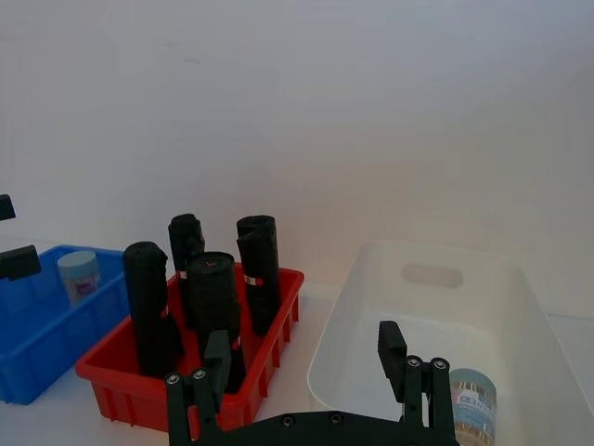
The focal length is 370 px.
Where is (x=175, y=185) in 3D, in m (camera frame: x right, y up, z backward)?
(-0.208, 0.066, -0.636)

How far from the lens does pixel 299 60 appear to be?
0.505 meters

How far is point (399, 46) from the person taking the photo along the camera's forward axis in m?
0.464

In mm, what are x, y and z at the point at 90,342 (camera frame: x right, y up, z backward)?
(-264, -153, -467)

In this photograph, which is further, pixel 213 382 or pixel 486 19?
pixel 486 19

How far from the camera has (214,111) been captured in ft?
1.860

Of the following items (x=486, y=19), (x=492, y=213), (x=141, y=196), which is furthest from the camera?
(x=141, y=196)

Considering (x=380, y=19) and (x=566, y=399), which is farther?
(x=380, y=19)

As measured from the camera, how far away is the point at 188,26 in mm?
530

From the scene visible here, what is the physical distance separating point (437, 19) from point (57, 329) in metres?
0.581

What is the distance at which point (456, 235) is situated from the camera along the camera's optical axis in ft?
1.748

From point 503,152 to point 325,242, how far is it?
284 mm

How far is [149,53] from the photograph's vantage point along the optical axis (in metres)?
0.561

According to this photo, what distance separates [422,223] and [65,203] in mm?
675

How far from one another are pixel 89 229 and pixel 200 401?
2.353 feet

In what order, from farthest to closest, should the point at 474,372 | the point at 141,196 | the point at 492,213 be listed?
the point at 141,196
the point at 492,213
the point at 474,372

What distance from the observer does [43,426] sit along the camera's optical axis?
37.0 centimetres

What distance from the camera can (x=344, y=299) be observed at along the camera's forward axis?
40.4 centimetres

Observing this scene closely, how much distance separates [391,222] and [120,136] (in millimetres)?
479

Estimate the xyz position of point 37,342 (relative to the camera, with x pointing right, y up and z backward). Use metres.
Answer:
(-0.278, -0.128, -0.390)

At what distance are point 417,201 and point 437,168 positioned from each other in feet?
0.177

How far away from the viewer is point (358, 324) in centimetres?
49.8

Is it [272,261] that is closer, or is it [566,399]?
[566,399]
